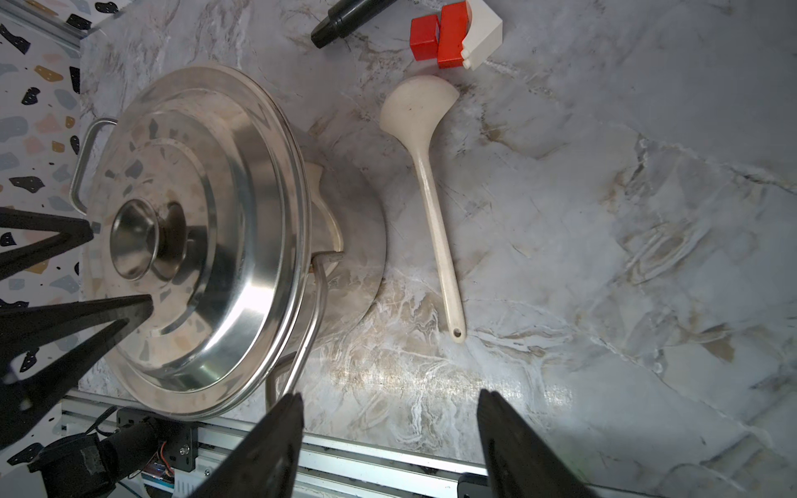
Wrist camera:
| lateral gap from the gripper to the pot handle @ (333, 256) | left: 1.9 in |
| remaining stroke from the jaw tips to the pot handle @ (333, 256) | 5.1 in |
